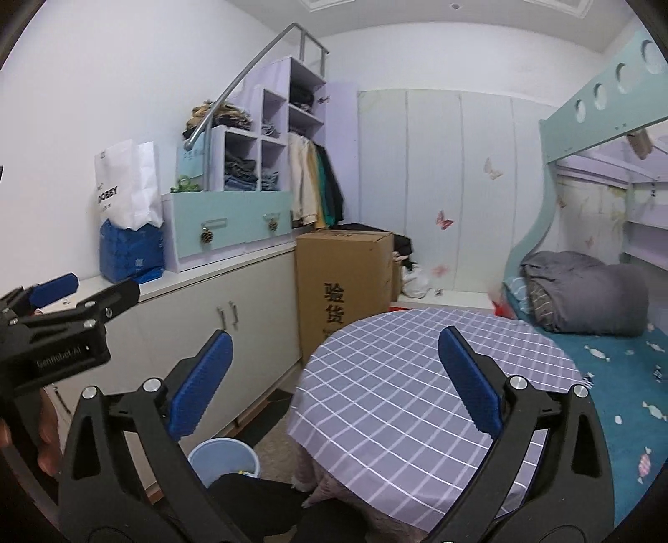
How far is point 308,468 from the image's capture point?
41.3 centimetres

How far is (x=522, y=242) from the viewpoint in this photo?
1.430 meters

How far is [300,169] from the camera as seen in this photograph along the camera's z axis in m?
1.387

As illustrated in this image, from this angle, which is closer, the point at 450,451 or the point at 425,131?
the point at 450,451

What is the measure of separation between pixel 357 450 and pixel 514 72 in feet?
7.388

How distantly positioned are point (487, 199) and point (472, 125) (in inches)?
20.79

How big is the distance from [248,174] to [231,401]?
3.382 feet

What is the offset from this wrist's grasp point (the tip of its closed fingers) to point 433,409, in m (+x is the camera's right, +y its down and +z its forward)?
(0.145, 0.192, 0.189)

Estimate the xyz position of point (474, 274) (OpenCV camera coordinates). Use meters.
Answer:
(0.971, 0.121, 1.624)

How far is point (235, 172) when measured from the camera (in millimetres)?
1034

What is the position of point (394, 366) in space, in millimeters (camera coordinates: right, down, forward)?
(108, 202, 438)

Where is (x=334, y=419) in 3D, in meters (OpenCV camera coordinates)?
(-0.001, 0.230, 0.312)

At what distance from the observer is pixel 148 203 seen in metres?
0.672

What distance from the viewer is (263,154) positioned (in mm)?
1363

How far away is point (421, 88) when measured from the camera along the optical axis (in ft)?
4.900

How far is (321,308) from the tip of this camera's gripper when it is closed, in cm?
121.4

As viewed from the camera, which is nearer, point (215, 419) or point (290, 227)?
point (215, 419)

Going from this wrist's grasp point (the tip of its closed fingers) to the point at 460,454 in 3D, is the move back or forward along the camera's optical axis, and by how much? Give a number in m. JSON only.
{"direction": "forward", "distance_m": 0.094}

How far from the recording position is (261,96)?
110.2 cm

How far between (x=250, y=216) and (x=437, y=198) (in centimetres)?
121.6

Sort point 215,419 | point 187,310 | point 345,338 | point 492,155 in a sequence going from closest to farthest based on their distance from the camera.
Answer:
point 345,338 < point 187,310 < point 215,419 < point 492,155

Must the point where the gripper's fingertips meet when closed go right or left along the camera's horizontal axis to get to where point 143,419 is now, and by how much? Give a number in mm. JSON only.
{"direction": "left", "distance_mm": 54}

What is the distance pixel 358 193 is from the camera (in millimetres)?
1799

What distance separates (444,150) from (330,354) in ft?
5.211

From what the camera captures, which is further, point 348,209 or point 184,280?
point 348,209

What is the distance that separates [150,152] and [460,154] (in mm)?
1745

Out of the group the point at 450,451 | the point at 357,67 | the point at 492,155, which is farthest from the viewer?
the point at 357,67
